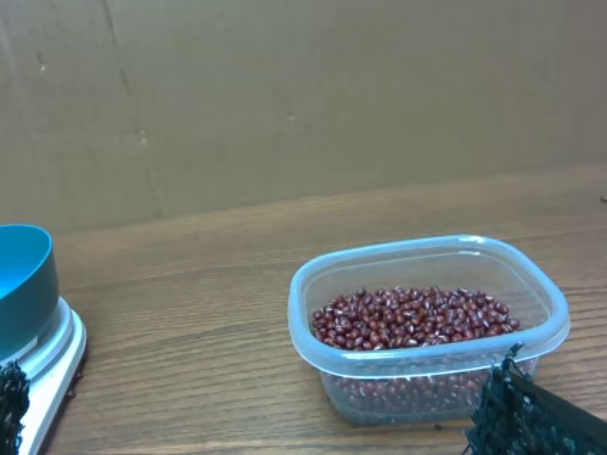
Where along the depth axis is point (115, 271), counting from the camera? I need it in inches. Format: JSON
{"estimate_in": 20.1}
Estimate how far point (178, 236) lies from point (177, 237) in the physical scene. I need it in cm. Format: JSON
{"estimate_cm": 0.5}
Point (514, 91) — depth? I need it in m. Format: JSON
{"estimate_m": 0.591}
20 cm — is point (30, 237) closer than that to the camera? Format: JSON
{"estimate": false}
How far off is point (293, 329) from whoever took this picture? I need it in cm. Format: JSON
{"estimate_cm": 28.7}
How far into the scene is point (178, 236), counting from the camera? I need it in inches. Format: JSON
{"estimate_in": 22.5}
